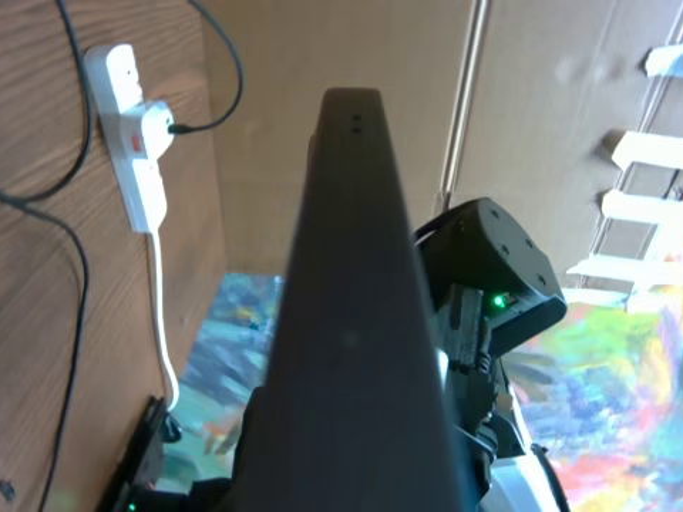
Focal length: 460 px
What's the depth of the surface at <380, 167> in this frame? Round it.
The camera sees the surface at <380, 167> at a depth of 8 centimeters.
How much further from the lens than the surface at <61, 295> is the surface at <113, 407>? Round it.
Measured from the camera, the surface at <113, 407> sits behind the surface at <61, 295> by 11 centimeters.
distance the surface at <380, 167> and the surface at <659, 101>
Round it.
The segment joining the surface at <380, 167> and the surface at <659, 101> has a length of 91 centimeters.
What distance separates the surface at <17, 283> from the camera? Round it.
The depth of the surface at <17, 283> is 35 centimeters.
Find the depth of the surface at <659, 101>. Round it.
From the viewpoint of this photo, the surface at <659, 101> is 79 centimeters away.
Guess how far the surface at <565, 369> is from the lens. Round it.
The distance from the camera to the surface at <565, 369> comes out to 112 centimeters.
